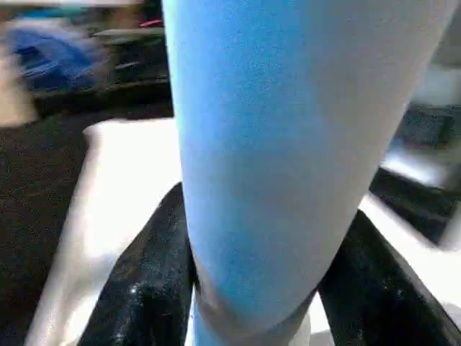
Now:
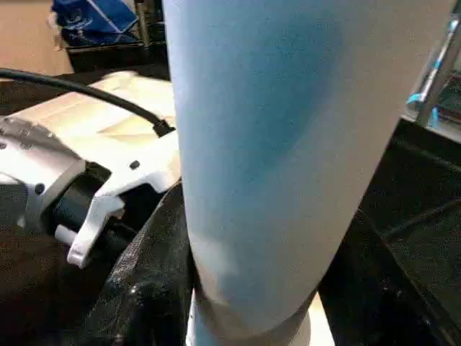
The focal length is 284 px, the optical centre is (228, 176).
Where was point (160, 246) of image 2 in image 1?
on the gripper
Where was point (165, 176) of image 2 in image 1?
hidden
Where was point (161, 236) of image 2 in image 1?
on the gripper
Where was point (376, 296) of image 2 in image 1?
on the gripper
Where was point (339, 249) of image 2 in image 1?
on the gripper
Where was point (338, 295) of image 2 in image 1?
on the gripper
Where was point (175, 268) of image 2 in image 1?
on the gripper
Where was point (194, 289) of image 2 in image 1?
on the gripper
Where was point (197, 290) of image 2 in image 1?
on the gripper
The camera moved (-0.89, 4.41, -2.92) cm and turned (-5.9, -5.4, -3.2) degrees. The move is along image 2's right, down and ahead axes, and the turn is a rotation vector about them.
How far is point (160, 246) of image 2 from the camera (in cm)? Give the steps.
Same point in image 1: it moves with the camera, so can't triangulate
Depth by eye: about 6.6 cm
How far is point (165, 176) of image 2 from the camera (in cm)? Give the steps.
Same point in image 1: hidden, so can't triangulate
Depth by eye: about 16.6 cm
